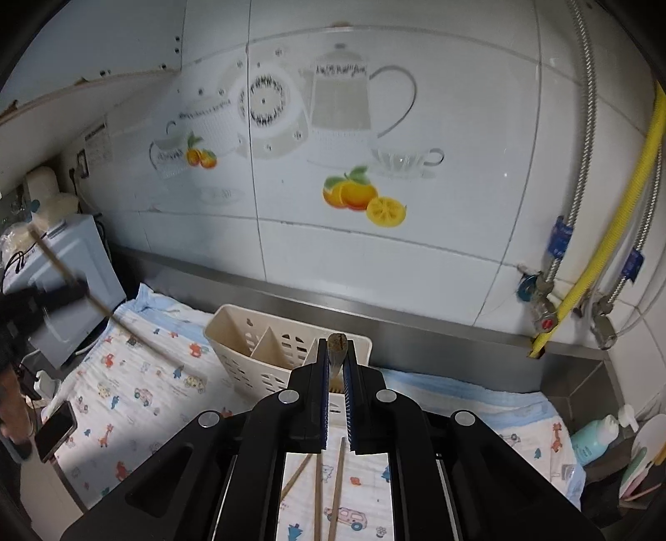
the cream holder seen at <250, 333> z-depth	0.335 m
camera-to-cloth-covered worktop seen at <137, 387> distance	0.338 m
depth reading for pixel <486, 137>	0.195 m
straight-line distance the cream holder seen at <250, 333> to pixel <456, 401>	0.336 m
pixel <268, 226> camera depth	0.347 m
